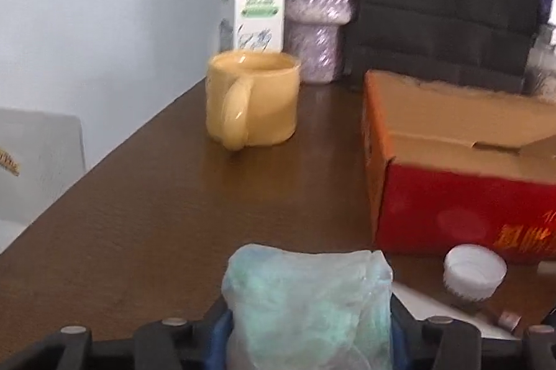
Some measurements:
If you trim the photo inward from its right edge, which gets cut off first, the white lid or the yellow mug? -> the white lid
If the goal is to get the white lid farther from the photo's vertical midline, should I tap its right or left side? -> left
